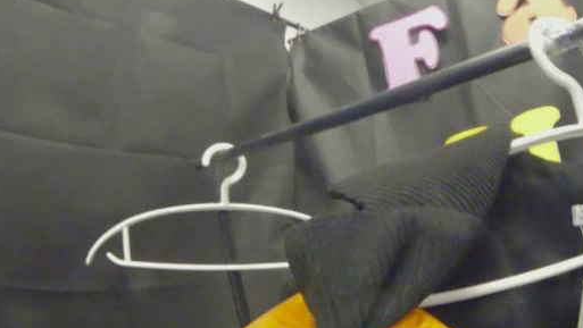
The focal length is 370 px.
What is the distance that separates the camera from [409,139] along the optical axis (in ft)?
3.485

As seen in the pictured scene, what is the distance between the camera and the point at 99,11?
929 mm

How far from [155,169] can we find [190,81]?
1.162 ft

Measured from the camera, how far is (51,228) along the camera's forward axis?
72.9 centimetres

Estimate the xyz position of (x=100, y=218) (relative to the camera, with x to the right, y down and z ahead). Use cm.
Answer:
(-47.7, 17.5, 82.0)

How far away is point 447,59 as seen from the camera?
40.11 inches

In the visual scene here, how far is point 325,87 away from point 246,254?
2.388 ft

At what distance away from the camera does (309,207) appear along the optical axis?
4.000 ft

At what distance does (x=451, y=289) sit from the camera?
0.170 meters

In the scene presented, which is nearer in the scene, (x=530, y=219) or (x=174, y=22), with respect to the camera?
(x=530, y=219)

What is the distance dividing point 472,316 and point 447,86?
216 mm

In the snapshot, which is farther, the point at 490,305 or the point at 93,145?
the point at 93,145

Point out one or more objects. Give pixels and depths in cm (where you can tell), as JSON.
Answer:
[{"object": "black garment", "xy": [398, 242]}, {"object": "rail", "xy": [477, 72], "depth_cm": 26.5}]

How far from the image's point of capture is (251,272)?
106.0 cm

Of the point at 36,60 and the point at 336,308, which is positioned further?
the point at 36,60

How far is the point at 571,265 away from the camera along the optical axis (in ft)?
0.575

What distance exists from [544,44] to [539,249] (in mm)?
172

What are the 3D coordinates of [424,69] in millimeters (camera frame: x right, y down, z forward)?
(424, -334, 1066)
